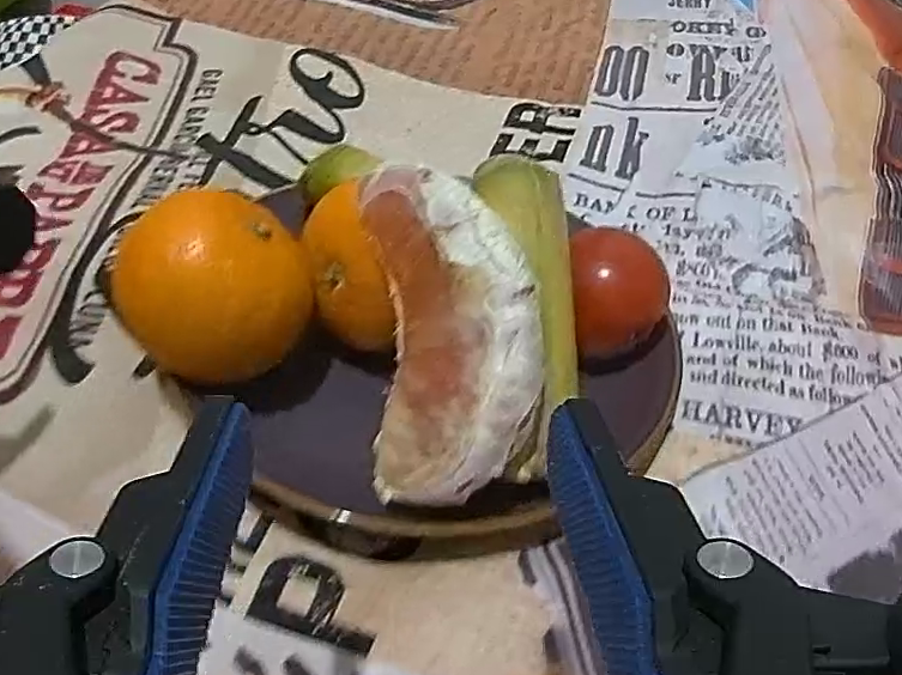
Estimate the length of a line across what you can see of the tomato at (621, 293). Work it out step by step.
Real size ≈ 4.4 cm
Edge pixels: (617, 229), (626, 353)
Size in pixels = √((626 − 617)² + (353 − 229)²) = 124 px
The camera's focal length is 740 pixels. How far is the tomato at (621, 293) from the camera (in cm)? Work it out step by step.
Depth = focal length × real size ÷ size in pixels = 740 × 4.4 ÷ 124 = 26.3 cm
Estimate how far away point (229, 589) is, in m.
0.208
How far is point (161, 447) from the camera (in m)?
0.242
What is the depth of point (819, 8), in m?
0.436
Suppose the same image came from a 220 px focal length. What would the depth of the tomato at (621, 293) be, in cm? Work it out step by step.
Depth = focal length × real size ÷ size in pixels = 220 × 4.4 ÷ 124 = 7.8 cm
